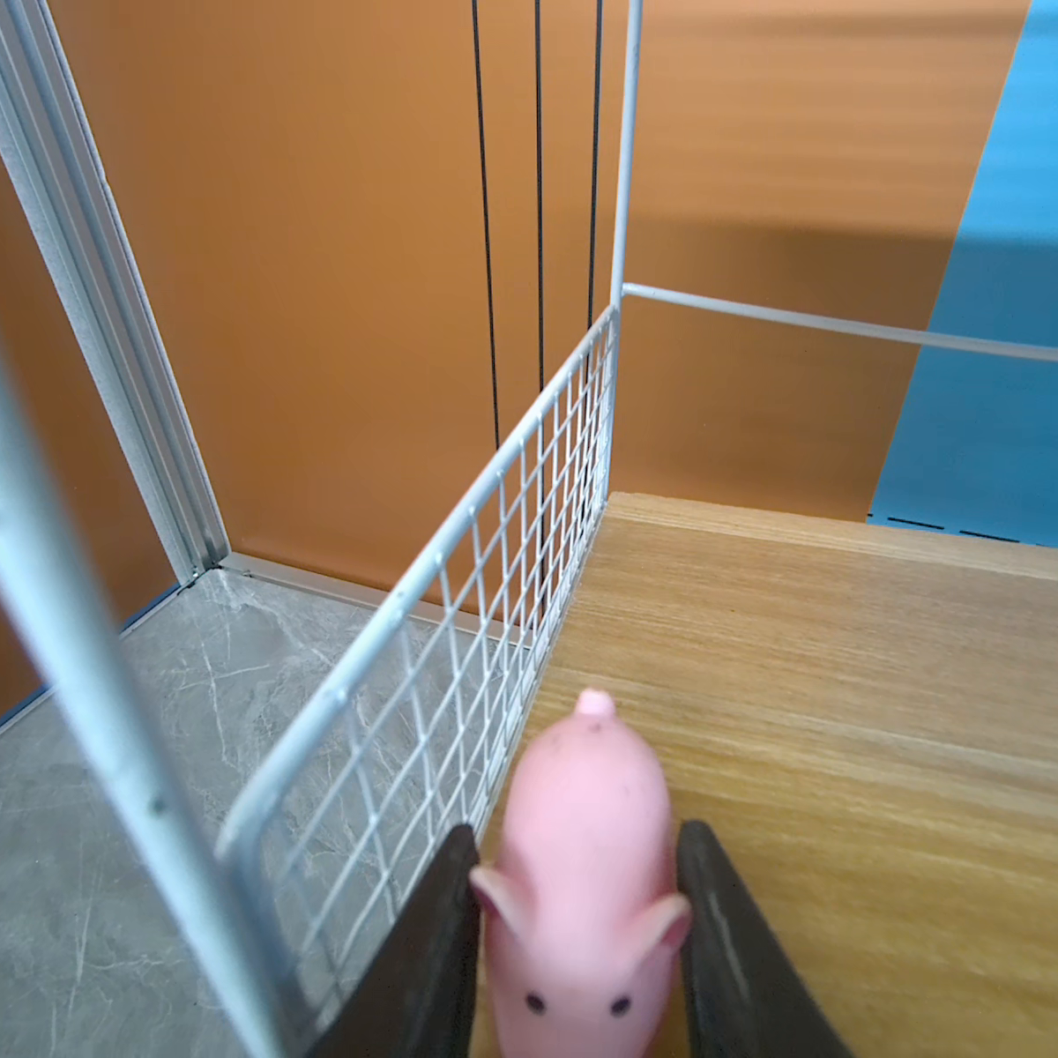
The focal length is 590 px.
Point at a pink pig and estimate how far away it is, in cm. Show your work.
Location: (590, 916)
Endpoints: (478, 896), (672, 863)
Span in the image = sqrt((672 - 478)^2 + (896 - 863)^2) = 197 px
True span: about 2.7 cm
Depth = focal length * true span / span in the image = 590 * 2.7 / 197 = 8.1 cm
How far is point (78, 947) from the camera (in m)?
0.324
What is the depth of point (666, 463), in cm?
43.6
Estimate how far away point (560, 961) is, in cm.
7.4
